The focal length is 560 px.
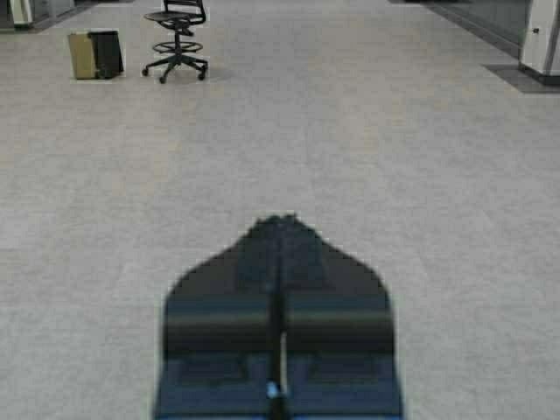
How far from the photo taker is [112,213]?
108.38 inches

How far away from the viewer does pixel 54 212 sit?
108.89 inches

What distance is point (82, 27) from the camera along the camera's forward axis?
7.478 metres

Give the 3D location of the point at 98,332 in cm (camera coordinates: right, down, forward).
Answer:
(-71.3, 47.2, 195.9)

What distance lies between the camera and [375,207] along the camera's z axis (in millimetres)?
2828

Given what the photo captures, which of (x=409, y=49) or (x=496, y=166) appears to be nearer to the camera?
(x=496, y=166)

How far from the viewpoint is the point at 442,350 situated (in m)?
1.891

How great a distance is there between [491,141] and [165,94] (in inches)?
102.28

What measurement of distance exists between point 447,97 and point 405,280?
2.869 metres

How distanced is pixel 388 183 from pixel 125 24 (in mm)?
6061

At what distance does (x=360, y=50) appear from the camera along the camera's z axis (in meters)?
6.508

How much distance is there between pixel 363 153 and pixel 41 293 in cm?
201.7

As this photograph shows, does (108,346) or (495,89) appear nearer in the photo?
(108,346)

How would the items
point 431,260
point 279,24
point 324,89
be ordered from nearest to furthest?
point 431,260 → point 324,89 → point 279,24

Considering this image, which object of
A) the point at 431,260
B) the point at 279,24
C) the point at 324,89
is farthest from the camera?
the point at 279,24

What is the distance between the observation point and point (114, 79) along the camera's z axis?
509.7 cm

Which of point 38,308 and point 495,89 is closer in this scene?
point 38,308

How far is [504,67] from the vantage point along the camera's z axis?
585.5cm

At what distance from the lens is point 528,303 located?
214.4 centimetres

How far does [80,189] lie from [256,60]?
3.259 meters

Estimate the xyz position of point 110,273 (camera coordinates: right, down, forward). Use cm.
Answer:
(-78.1, 31.2, 228.6)

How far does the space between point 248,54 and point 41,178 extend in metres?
3.466

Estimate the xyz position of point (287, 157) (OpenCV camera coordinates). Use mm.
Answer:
(-100, -231, 3412)
